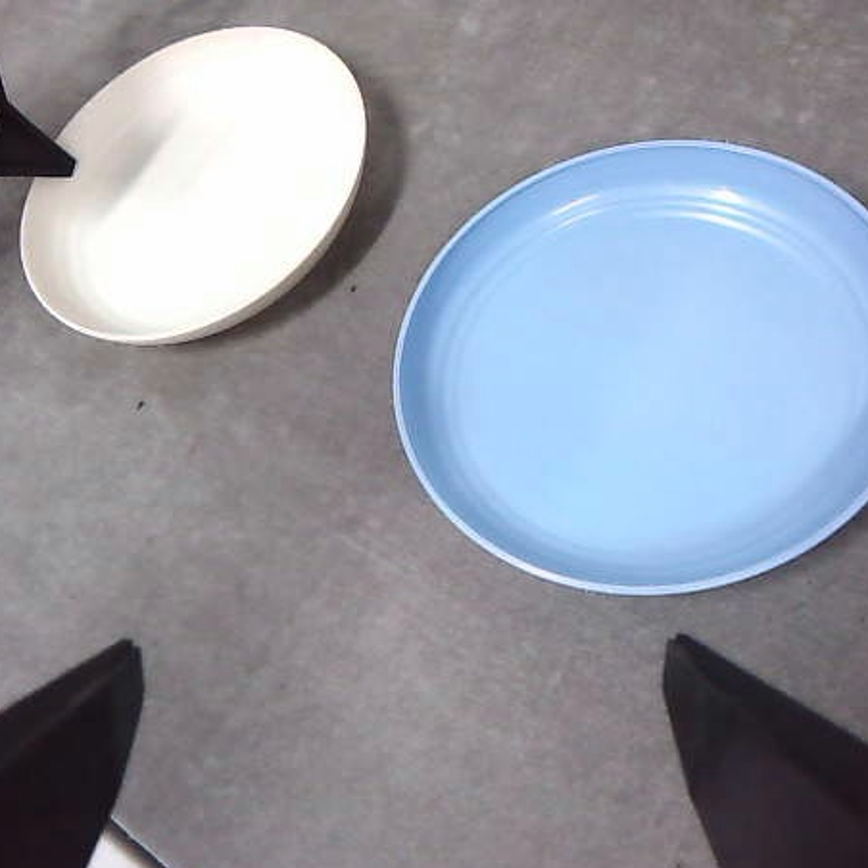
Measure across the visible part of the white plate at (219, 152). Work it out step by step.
Actual size ≈ 19.5 cm
Opposite edges: (63, 321), (332, 52)
Size in pixels = √((332 − 63)² + (321 − 52)²) = 380 px
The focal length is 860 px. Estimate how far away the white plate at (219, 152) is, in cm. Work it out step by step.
Distance = focal length × actual size / size in pixels = 860 × 19.5 / 380 = 44.1 cm
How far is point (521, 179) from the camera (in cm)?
42.0
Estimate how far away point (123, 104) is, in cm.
49.5
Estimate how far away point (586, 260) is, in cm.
38.3
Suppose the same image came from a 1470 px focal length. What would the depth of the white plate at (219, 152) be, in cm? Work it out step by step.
Distance = focal length × actual size / size in pixels = 1470 × 19.5 / 380 = 75.4 cm
